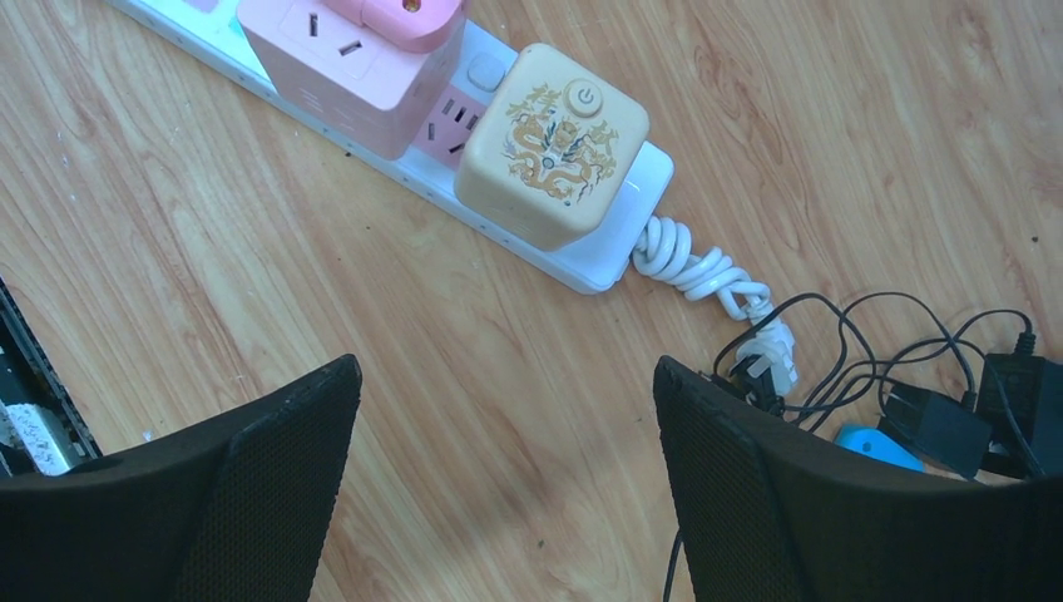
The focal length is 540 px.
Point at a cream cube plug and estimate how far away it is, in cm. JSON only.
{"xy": [563, 128], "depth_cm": 19.4}
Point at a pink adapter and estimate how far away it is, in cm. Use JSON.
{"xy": [366, 84], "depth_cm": 18.0}
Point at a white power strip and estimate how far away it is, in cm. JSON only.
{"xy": [584, 264], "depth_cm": 25.6}
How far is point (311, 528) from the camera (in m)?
0.12
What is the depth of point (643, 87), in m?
0.30
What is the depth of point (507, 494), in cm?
27.4
